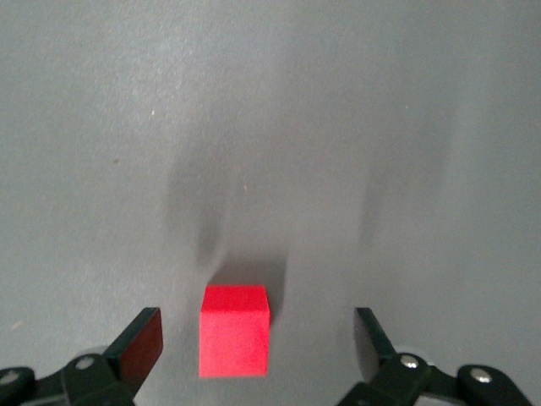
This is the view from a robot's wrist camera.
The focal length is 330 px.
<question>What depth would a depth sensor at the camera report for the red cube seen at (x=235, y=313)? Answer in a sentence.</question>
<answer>The distance from the camera to the red cube seen at (x=235, y=313) comes out to 157 millimetres.</answer>
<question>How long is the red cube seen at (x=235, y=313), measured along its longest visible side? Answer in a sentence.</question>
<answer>In real life, the red cube seen at (x=235, y=313) is about 48 millimetres long.</answer>
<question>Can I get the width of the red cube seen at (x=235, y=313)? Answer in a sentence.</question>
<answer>The real-world width of the red cube seen at (x=235, y=313) is close to 33 millimetres.</answer>
